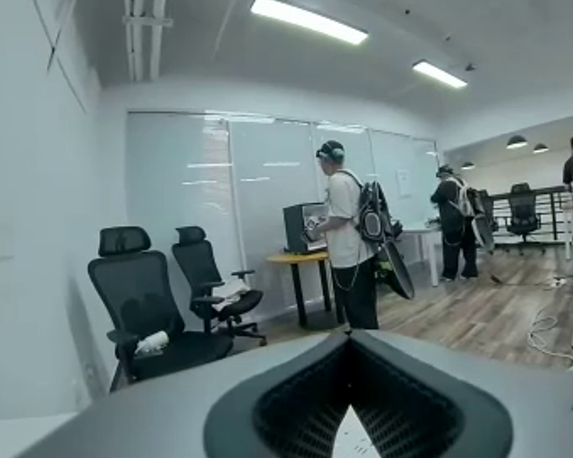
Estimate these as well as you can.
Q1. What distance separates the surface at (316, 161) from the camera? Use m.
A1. 3.331

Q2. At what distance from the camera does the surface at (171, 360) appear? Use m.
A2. 1.281

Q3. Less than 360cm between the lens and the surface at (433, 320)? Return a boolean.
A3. True

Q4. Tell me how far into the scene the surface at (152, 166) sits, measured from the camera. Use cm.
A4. 247.2

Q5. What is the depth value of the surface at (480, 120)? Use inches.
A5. 141.0

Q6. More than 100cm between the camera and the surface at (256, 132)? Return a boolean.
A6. True

